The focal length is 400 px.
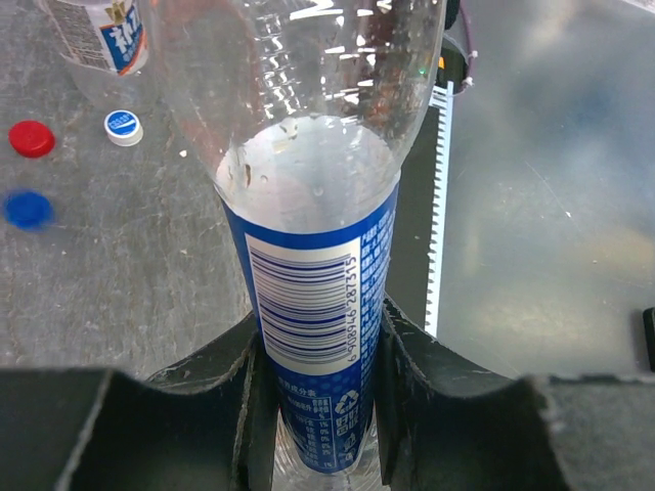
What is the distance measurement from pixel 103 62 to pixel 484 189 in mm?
396

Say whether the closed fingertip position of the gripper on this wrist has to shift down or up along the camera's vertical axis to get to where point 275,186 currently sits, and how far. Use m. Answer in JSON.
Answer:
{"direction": "up", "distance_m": 0.030}

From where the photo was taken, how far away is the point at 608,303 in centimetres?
46.8

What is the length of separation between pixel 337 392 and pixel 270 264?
42mm

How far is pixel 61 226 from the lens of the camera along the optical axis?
13.41 inches

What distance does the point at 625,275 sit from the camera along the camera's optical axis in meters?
0.49

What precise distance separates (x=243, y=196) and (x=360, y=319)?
3.8 centimetres

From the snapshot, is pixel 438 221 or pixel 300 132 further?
pixel 438 221

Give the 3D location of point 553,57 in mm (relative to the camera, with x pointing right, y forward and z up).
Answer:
(311, 562, 268)

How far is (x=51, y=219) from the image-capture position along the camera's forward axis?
0.34 m

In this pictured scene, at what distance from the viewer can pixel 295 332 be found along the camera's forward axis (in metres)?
0.09

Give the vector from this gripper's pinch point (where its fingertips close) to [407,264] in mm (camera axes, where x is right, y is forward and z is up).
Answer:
(78, 264, 1)

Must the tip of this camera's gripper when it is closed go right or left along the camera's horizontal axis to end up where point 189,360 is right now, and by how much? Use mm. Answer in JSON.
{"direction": "left", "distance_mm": 28}

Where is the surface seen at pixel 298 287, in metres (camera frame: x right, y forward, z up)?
(-0.007, 0.078, -0.008)

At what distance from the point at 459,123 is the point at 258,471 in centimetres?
47.3

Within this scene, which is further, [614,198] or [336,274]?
[614,198]

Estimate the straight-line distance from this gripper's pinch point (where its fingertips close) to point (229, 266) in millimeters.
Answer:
238

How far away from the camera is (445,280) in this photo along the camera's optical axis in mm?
421

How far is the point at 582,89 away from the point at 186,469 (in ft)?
2.22

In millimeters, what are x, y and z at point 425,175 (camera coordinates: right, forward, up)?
(103, 450, 80)

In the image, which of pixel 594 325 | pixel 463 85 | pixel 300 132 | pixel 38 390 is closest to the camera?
pixel 38 390

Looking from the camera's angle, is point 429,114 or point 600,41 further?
point 600,41

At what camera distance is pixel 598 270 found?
1.564ft

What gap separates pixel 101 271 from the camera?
33.9cm

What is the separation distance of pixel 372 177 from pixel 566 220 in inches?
19.69

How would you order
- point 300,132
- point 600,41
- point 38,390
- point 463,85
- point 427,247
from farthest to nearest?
point 600,41 → point 463,85 → point 427,247 → point 300,132 → point 38,390

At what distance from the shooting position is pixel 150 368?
329 mm
